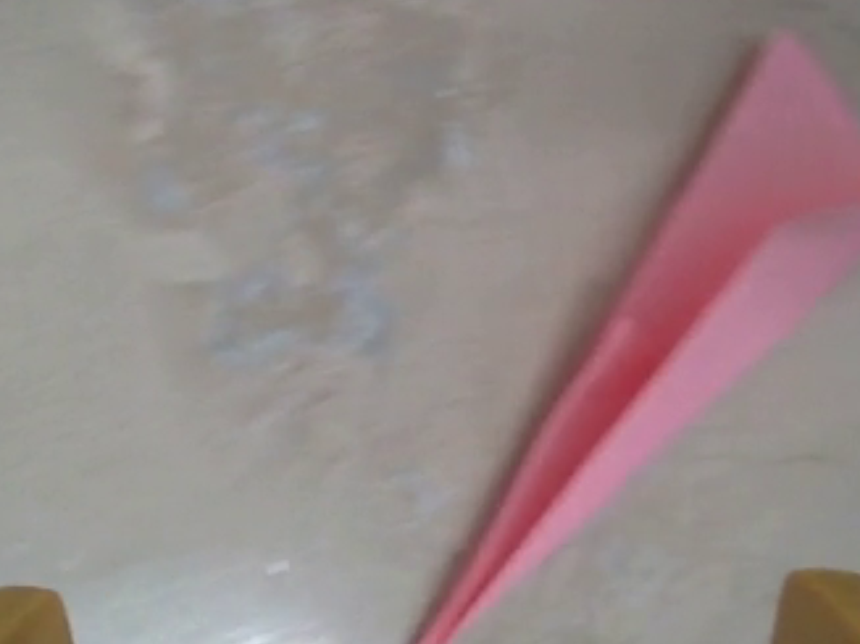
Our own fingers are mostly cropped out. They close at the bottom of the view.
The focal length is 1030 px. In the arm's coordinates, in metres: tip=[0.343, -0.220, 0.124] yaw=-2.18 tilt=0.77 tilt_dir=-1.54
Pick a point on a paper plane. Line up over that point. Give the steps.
Paper plane: pixel (695, 322)
Going straight down, the gripper lands at: (37, 431)
Error right in the image ~ 0.177 m
Error up in the image ~ 0.010 m
Image right, in the arm's axes = (cos(yaw), sin(yaw)) = (cos(-2.18), sin(-2.18)) = (-0.572, -0.820)
Image up, in the arm's axes = (-sin(yaw), cos(yaw)) = (0.820, -0.572)
Move = error right * image right + error up * image up = 0.177 * (-0.572, -0.820) + 0.010 * (0.820, -0.572) = (-0.093, -0.151) m
New position = tip + move = (0.343, -0.220) + (-0.093, -0.151) = (0.250, -0.371) m
Distance to move = sqrt((-0.093)**2 + (-0.151)**2) = 0.177 m
Already lined up (within 0.02 m)? 0.177 >= 0.02, so no
